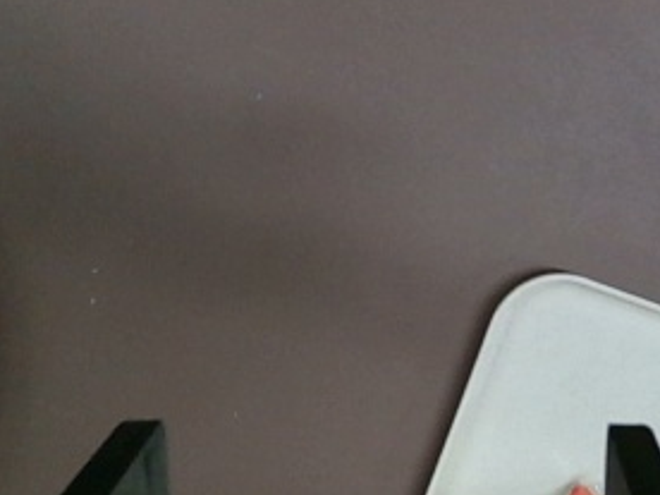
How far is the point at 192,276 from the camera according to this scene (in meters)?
0.443

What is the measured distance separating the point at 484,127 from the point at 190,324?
163 millimetres

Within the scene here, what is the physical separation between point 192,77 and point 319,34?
0.061m

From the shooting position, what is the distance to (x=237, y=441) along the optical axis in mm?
455

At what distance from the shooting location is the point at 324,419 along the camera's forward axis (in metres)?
0.449

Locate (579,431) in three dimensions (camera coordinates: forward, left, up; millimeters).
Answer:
(437, -118, -87)

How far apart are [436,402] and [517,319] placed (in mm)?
56

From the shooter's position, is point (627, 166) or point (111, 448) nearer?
point (111, 448)

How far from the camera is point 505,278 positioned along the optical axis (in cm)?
43.0

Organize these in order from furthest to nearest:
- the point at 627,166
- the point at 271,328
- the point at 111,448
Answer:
the point at 271,328, the point at 627,166, the point at 111,448

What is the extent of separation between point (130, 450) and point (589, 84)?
321 millimetres

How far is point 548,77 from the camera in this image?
41.3 centimetres

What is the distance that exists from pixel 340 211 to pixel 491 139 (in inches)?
3.03

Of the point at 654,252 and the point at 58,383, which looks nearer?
the point at 654,252

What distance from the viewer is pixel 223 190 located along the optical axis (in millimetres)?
435

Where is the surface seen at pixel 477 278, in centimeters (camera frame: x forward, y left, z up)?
(43.2, -6.9, -1.4)

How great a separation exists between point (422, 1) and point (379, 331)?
15.4cm

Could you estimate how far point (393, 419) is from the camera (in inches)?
17.58

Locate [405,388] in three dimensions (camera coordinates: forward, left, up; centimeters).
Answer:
(44.3, -3.6, -6.6)

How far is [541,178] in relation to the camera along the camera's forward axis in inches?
16.57

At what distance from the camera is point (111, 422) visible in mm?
458

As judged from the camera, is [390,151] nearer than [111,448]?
No

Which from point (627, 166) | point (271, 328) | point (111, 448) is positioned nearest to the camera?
point (111, 448)
